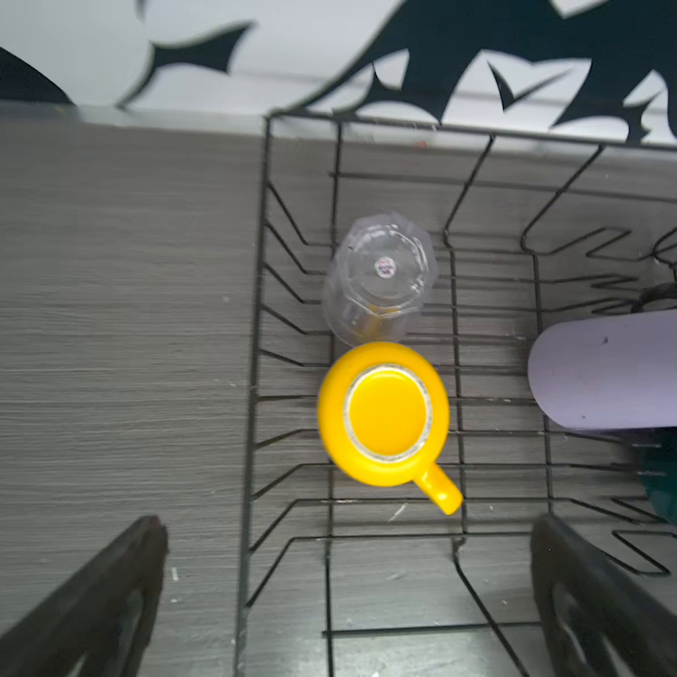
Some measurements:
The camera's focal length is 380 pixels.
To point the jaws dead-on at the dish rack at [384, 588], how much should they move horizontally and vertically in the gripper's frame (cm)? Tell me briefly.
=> 3.5 cm to the right and 22.8 cm down.
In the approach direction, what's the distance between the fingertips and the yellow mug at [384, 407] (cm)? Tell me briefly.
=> Around 10.5 cm forward.
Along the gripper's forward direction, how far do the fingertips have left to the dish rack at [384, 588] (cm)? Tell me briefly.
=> 12.0 cm forward.
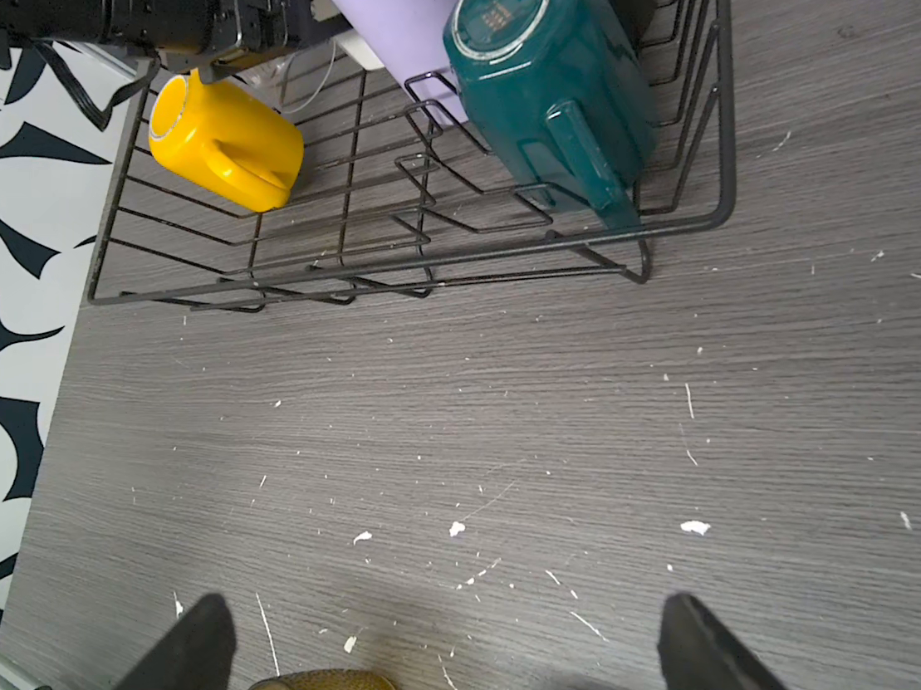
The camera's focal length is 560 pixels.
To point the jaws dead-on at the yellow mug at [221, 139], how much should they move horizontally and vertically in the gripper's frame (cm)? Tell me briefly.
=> 17.5 cm to the left and 0.4 cm up.
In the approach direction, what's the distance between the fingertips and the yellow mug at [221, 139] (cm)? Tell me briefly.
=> Around 35.4 cm forward.
